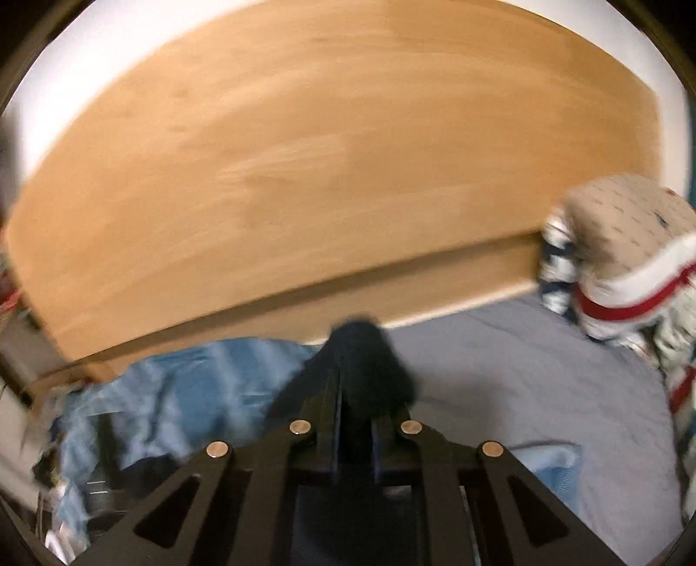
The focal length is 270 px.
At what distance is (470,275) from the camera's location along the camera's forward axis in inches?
15.46

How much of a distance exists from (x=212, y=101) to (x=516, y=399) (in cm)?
47.3

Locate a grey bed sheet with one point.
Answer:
(522, 370)

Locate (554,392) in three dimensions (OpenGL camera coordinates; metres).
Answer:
(0.254, -0.117, -0.242)

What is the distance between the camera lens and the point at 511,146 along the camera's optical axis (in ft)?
0.89

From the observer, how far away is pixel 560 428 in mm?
208

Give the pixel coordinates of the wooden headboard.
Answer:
(326, 173)

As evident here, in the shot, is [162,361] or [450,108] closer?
[450,108]

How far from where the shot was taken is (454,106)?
0.24 m

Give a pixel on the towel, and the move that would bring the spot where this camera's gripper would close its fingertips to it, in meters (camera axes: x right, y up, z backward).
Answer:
(182, 392), offset (-0.248, -0.106, -0.200)

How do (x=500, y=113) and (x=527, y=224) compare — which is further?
(x=527, y=224)

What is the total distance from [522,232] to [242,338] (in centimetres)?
47.1

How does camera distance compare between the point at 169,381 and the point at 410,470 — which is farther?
the point at 169,381

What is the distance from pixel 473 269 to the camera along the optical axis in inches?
15.34

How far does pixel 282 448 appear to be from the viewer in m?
0.06

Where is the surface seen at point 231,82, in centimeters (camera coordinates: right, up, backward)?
(-12.1, 22.3, -19.2)

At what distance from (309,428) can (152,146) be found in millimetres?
324

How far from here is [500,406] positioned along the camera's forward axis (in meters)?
0.25

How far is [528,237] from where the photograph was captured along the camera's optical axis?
366mm

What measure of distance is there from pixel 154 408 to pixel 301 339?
271 mm
